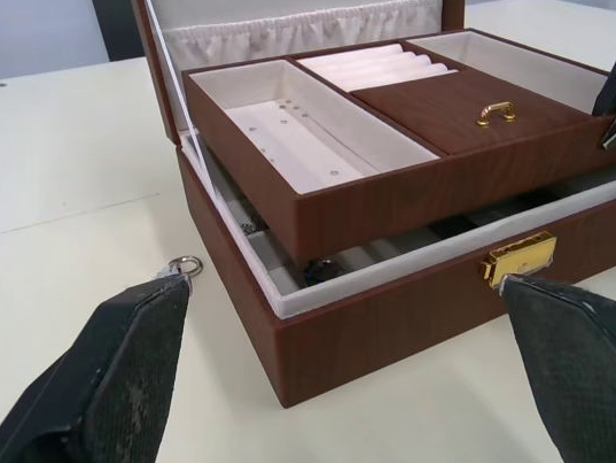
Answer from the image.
Query: What is the distance between the camera and point 462,33? Use a full sentence.
Result: The range from the camera to point 462,33 is 326 mm.
Query: How far off is point 473,342 from whoever took this picture? Use a full sentence.
Result: Point 473,342 lies at roughly 212 mm from the camera.
Query: Which one's further back, point 545,231 or point 271,328? Use a full sentence.
Result: Between point 271,328 and point 545,231, the one that lies farther from the camera is point 545,231.
Query: What's the range from the camera to point 431,272? Use a full sentence.
Result: In camera coordinates, point 431,272 has a depth of 183 mm.
Query: How far is it from point 77,17 over to point 271,328? Use a full sentence.
Result: The segment joining point 77,17 and point 271,328 has a length of 756 mm.
Query: does point 407,411 exceed 320 mm in distance from the camera
Result: No.
Query: Range to point 77,17? Use a full sentence.
Result: The depth at point 77,17 is 720 mm.
